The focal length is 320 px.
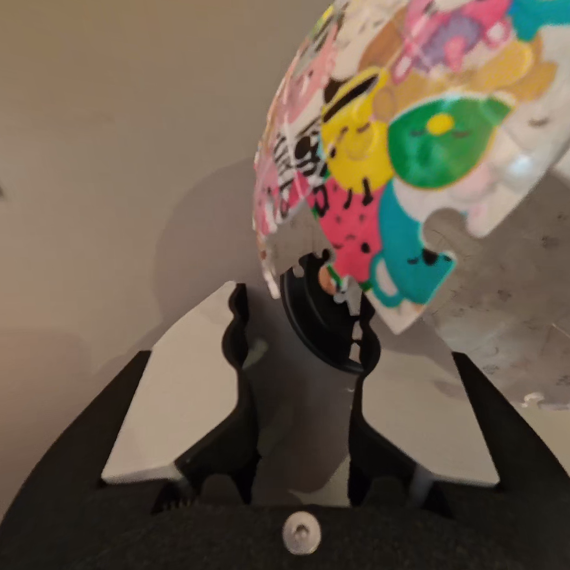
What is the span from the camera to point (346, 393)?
146mm

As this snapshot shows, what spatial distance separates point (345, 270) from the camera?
0.053 metres

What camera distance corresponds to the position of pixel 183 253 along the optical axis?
149 millimetres

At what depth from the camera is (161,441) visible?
0.213 feet

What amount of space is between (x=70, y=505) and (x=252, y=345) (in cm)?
9.3

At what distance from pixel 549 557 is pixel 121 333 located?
0.471 feet

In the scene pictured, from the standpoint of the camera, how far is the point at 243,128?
0.173 m

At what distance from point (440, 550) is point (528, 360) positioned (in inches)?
1.31

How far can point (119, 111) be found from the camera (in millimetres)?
161

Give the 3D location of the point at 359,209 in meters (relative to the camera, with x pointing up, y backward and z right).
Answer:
(0.011, -0.049, 0.012)

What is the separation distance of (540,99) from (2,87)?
0.199 metres

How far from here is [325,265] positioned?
0.059 meters

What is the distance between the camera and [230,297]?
11.4cm

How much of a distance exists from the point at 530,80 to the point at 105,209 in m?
0.153

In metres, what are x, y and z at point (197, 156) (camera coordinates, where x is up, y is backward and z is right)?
(0.061, -0.163, -0.042)

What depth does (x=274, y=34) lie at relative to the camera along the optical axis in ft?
0.630

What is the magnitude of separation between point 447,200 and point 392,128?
13 millimetres

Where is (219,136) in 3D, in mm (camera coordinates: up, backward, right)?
(72, -169, -32)
